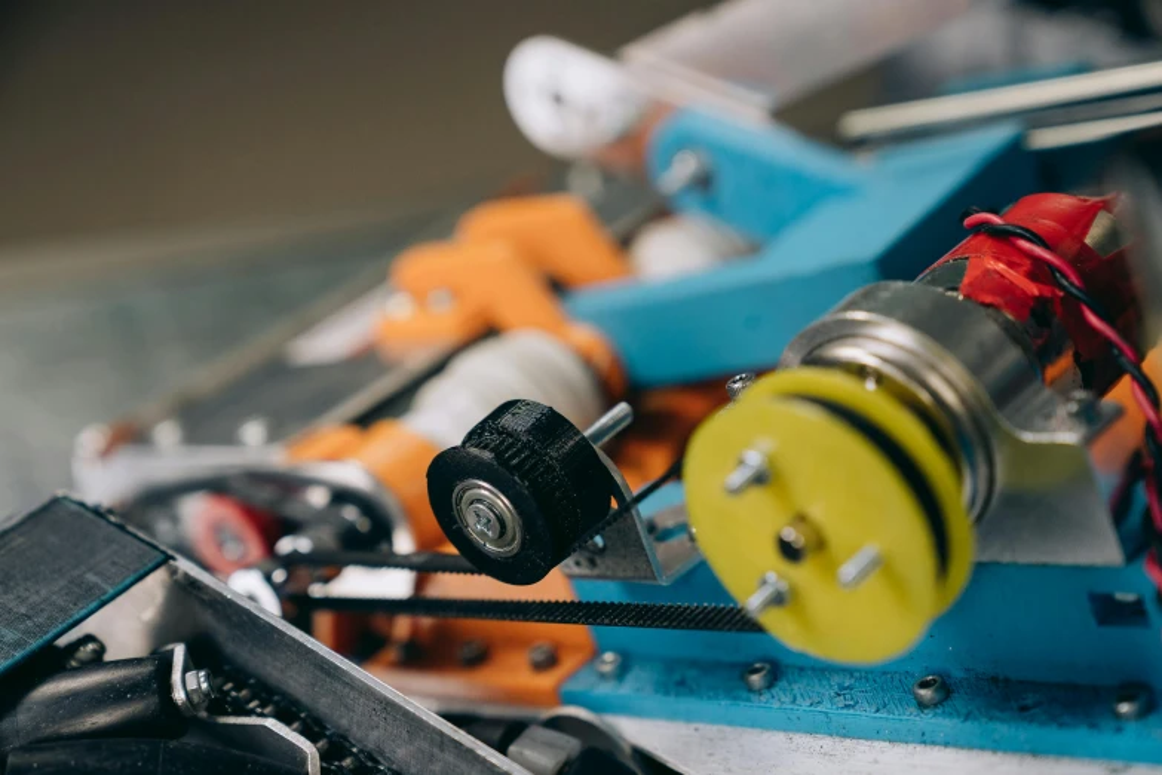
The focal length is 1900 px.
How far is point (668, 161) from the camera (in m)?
0.556
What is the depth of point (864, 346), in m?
0.323
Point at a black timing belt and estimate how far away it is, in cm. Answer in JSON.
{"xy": [508, 606], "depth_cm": 39.2}
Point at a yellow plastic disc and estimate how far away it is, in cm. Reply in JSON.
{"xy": [830, 511], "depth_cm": 31.2}
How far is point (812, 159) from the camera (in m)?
0.516
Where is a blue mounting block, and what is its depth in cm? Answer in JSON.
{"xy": [797, 238], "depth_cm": 48.1}
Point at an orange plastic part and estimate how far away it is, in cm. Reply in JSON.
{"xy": [505, 278], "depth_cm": 54.6}
